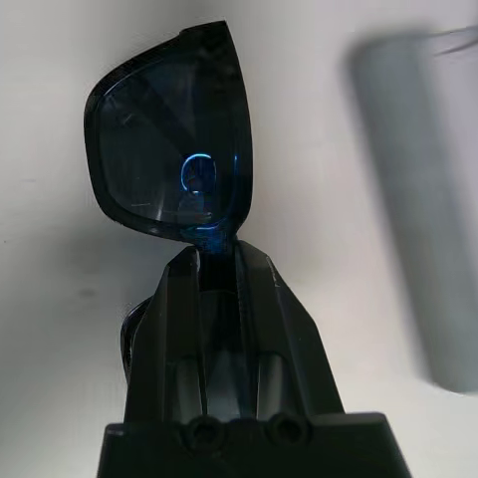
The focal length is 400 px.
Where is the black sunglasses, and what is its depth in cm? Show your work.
Location: (170, 138)
Opposite edges: (153, 48), (185, 241)
Apparent size = sqrt((185 - 153)^2 + (241 - 48)^2) = 196 px
True size ≈ 6.0 cm
Depth = focal length * true size / apparent size = 400 * 6.0 / 196 = 12.2 cm
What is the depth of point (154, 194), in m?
0.123
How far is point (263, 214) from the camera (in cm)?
16.8
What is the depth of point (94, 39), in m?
0.153
